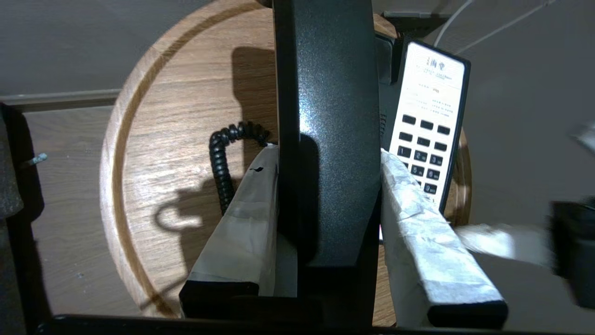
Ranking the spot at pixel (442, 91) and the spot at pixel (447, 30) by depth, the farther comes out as the spot at pixel (447, 30).
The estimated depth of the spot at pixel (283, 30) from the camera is 117 millimeters.
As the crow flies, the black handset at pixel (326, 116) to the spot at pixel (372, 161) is 26 millimeters.
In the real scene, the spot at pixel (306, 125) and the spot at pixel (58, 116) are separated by 951 millimeters, point to point.
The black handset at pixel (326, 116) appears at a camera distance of 117 millimeters.
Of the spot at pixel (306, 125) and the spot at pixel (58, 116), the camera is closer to the spot at pixel (306, 125).
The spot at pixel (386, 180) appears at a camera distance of 119 millimeters.
